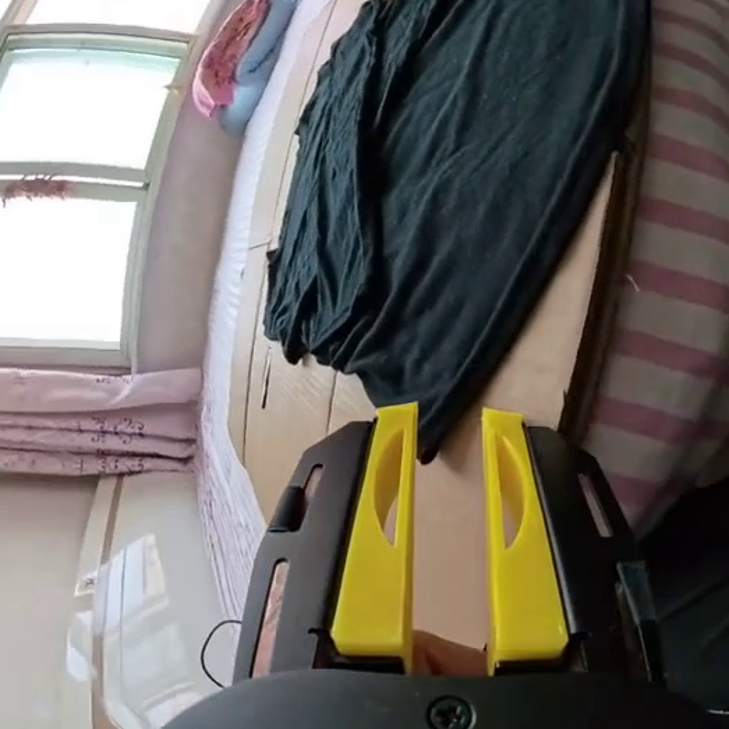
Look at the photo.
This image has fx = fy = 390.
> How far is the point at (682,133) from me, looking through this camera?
17.7 centimeters
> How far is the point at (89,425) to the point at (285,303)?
303.2 centimeters
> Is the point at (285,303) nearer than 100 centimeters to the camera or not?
yes
